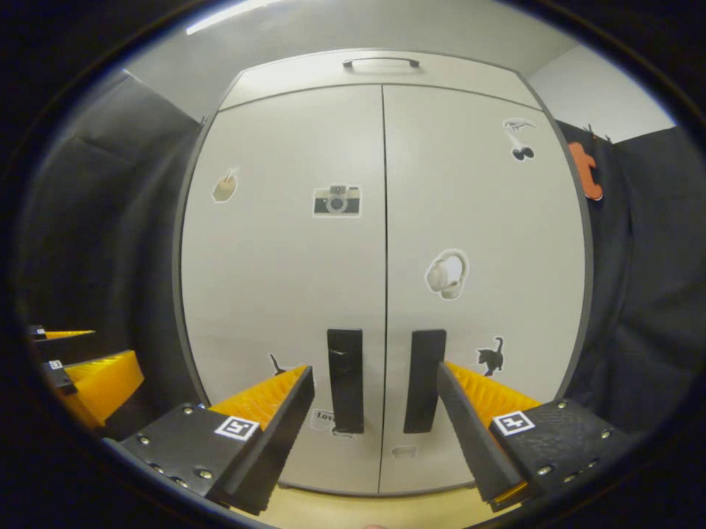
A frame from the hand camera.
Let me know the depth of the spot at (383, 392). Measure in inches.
Estimated at 8.1 in.
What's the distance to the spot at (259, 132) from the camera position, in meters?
Looks like 0.226 m.
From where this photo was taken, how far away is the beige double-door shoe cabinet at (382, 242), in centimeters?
About 20.9 cm.
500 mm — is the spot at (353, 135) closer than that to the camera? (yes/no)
yes
